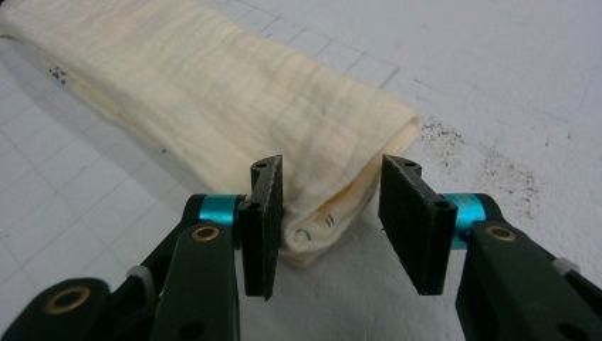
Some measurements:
The cloth located at (213, 85) or the mat located at (496, 171): which one is farther away from the camera? Tell me briefly.
Looks like the cloth.
please estimate depth for pixel (236, 24)
Tell me briefly.
Pixel (236, 24) sits about 170 mm away.
Distance of pixel (259, 188) from the lens? Tell me briefly.
About 79 mm.
